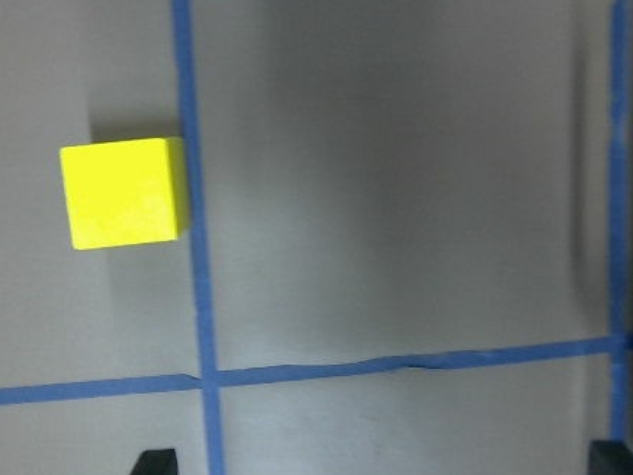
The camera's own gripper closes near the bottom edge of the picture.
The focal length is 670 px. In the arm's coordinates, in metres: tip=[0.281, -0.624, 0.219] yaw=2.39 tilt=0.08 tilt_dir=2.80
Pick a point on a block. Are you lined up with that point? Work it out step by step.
Block: at (124, 186)
Spot straight below the gripper: (321, 288)
Offset right in the image: about -0.096 m
Offset up in the image: about 0.063 m
Image right, in the arm's axes = (cos(yaw), sin(yaw)) = (cos(2.39), sin(2.39)) = (-0.731, 0.683)
Image up, in the arm's axes = (-sin(yaw), cos(yaw)) = (-0.683, -0.731)
Move = offset right * image right + offset up * image up = -0.096 * (-0.731, 0.683) + 0.063 * (-0.683, -0.731) = (0.027, -0.112) m
New position = tip + move = (0.281, -0.624) + (0.027, -0.112) = (0.308, -0.736) m
Length of the move = sqrt(0.027^2 + (-0.112)^2) = 0.115 m
Lined up (within 0.02 m)? 0.115 >= 0.02, so no
